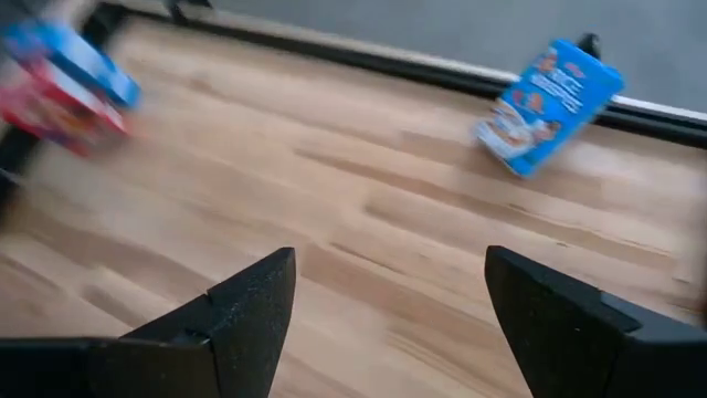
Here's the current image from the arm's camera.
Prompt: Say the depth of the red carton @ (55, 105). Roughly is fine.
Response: 44 cm

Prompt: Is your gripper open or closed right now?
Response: It is open.

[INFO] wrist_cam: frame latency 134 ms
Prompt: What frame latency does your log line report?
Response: The log line reports a frame latency of 134 ms.

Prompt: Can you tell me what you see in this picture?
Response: I see a light wooden surface with a dark edge, a blue box near the top right, blurry red and blue packages at the top left, and two black gripper fingers at the bottom.

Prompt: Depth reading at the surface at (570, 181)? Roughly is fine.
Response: 38 cm

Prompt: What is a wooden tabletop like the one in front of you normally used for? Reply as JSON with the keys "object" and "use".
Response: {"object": "wooden tabletop", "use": "holding things up and giving a flat surface to work on"}

